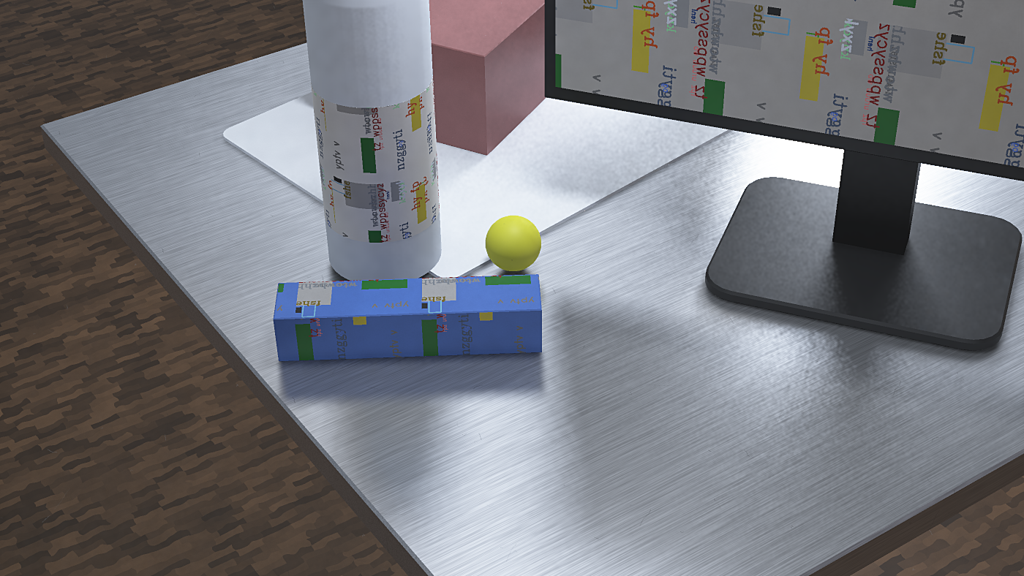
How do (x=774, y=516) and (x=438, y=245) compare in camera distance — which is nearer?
(x=774, y=516)

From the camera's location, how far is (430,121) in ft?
3.78

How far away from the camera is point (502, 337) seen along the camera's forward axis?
113.0 cm

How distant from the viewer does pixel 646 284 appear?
47.41 inches

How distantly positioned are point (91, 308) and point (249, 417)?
1.250ft

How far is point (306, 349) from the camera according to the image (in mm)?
1130

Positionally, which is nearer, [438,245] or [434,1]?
[438,245]

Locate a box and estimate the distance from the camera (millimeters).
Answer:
[408, 317], 1116 millimeters

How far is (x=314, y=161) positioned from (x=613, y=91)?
0.931 ft

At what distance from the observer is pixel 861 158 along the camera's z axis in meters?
1.18

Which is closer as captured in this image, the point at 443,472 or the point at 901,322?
the point at 443,472

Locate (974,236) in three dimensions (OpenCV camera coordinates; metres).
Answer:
(0.359, -0.040, 1.232)

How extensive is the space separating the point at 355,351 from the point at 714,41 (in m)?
0.34

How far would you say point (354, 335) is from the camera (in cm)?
112.4

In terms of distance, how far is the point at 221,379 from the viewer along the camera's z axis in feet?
7.56

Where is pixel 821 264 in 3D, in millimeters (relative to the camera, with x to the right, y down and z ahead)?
(235, -18, 1205)

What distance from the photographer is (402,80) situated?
1107 mm

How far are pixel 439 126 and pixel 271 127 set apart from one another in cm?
15.4

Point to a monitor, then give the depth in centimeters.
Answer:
[851,100], 114.3 centimeters
